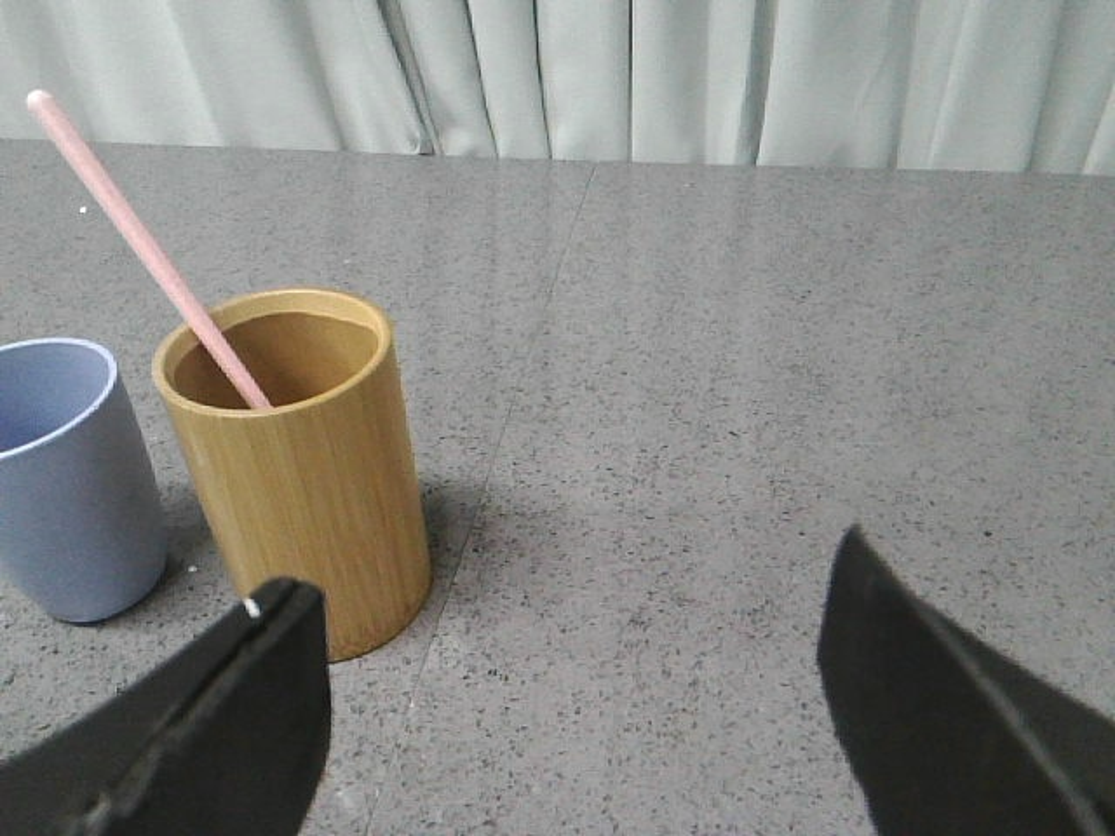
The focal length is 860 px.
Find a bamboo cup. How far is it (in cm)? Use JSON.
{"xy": [307, 464], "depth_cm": 29.5}
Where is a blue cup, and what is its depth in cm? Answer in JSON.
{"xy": [63, 479], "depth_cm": 31.8}
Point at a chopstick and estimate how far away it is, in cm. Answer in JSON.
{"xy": [148, 249], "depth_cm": 30.2}
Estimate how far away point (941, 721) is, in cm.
8.3
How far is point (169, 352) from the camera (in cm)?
30.8
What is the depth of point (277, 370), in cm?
35.2
